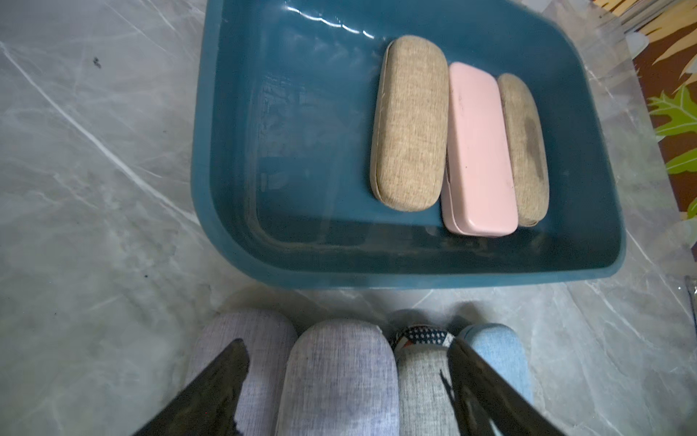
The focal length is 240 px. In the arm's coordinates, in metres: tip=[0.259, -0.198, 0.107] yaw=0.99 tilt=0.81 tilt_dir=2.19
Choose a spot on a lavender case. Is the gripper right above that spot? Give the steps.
Lavender case: pixel (339, 377)
Where the gripper would land: (324, 339)
Error right in the picture ≈ 0.007 m
Error up in the picture ≈ -0.016 m
Picture right, in the arm's axes = (cos(yaw), sin(yaw)) = (cos(0.99), sin(0.99)) = (0.549, 0.836)
Picture up, in the arm's axes = (-sin(yaw), cos(yaw)) = (-0.836, 0.549)
Move = error right × picture right + error up × picture up = 0.007 × (0.549, 0.836) + (-0.016) × (-0.836, 0.549) = (0.017, -0.003) m
New position = tip + move = (0.259, -0.198) + (0.017, -0.003) = (0.276, -0.201) m
Length of the move = √(0.017² + (-0.003)²) = 0.017 m
Lined up (within 0.02 m)? 0.017 < 0.02, so yes
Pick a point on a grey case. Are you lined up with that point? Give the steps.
Grey case: pixel (420, 389)
Where the gripper would land: (324, 339)
Error right in the picture ≈ 0.056 m
Error up in the picture ≈ -0.028 m
Picture right, in the arm's axes = (cos(yaw), sin(yaw)) = (cos(0.99), sin(0.99)) = (0.549, 0.836)
Picture up, in the arm's axes = (-sin(yaw), cos(yaw)) = (-0.836, 0.549)
Move = error right × picture right + error up × picture up = 0.056 × (0.549, 0.836) + (-0.028) × (-0.836, 0.549) = (0.054, 0.031) m
New position = tip + move = (0.259, -0.198) + (0.054, 0.031) = (0.313, -0.167) m
Length of the move = √(0.054² + 0.031²) = 0.062 m
Lined up (within 0.02 m)? 0.062 ≥ 0.02, so no
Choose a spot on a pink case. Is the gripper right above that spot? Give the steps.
Pink case: pixel (476, 151)
Where the gripper would land: (324, 339)
Error right in the picture ≈ 0.151 m
Error up in the picture ≈ 0.141 m
Picture right, in the arm's axes = (cos(yaw), sin(yaw)) = (cos(0.99), sin(0.99)) = (0.549, 0.836)
Picture up, in the arm's axes = (-sin(yaw), cos(yaw)) = (-0.836, 0.549)
Move = error right × picture right + error up × picture up = 0.151 × (0.549, 0.836) + 0.141 × (-0.836, 0.549) = (-0.035, 0.204) m
New position = tip + move = (0.259, -0.198) + (-0.035, 0.204) = (0.224, 0.006) m
Length of the move = √((-0.035)² + 0.204²) = 0.207 m
Lined up (within 0.02 m)? 0.207 ≥ 0.02, so no
